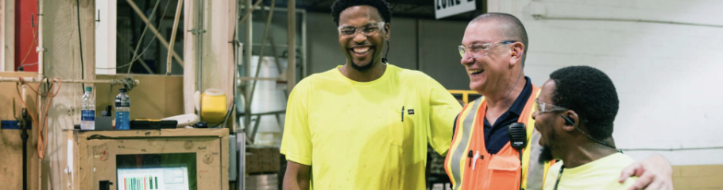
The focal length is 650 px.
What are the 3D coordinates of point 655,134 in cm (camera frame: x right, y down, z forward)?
(292, 39, 654)

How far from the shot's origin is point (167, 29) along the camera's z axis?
1149cm

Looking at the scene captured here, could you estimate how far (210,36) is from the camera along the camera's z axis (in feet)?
14.7

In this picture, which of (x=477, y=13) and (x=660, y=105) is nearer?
(x=660, y=105)

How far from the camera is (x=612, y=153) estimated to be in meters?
1.63

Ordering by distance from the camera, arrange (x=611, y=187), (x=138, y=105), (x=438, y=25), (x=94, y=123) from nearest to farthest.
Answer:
(x=611, y=187) → (x=94, y=123) → (x=138, y=105) → (x=438, y=25)

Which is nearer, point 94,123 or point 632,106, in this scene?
point 94,123

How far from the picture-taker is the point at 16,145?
475cm

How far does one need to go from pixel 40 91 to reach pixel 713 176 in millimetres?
6359

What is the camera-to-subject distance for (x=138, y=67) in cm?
1162

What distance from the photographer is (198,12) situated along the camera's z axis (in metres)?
4.51

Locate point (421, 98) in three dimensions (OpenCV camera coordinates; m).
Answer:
(0.21, 0.01, 2.24)

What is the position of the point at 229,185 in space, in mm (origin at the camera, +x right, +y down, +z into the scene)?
(-833, 570, 4027)

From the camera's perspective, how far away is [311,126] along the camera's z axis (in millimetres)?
2213

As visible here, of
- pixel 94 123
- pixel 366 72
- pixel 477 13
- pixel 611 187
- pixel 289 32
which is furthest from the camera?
pixel 477 13

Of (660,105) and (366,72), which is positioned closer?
(366,72)

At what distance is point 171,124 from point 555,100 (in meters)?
2.48

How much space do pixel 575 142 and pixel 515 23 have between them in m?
0.45

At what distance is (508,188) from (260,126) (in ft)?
43.5

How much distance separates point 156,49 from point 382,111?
10682 mm

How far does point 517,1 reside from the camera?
6324 millimetres

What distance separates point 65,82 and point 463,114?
3.16 meters

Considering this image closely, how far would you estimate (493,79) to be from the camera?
1.94m
